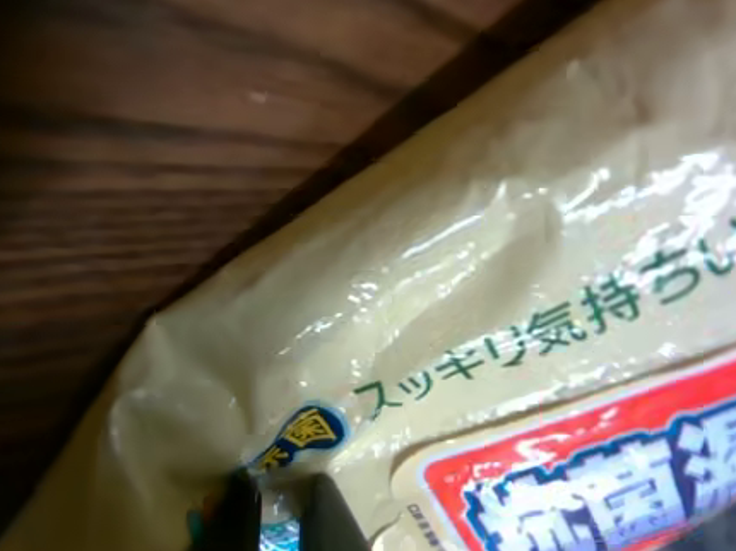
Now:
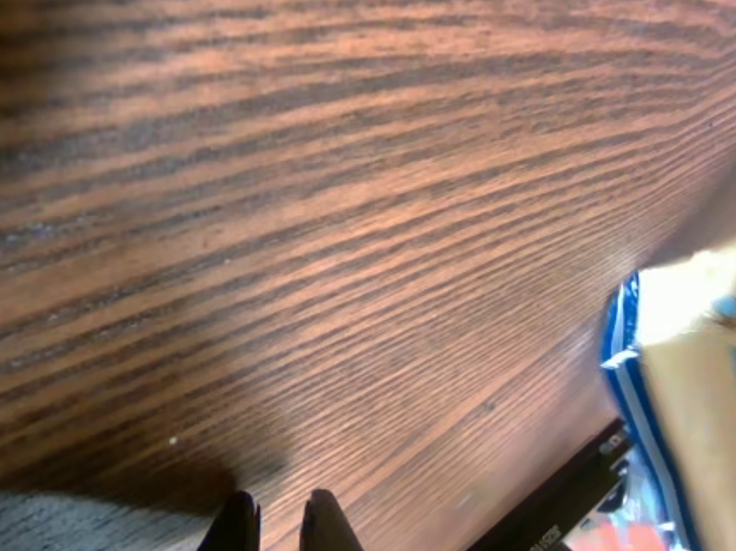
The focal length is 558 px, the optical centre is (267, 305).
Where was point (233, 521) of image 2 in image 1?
on the gripper
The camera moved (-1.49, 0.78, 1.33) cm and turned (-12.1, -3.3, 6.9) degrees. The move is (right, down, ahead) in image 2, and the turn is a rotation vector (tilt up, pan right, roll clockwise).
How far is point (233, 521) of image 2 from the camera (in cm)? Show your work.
Same point in image 1: it moves with the camera, so can't triangulate
Estimated depth ~ 7.5 cm
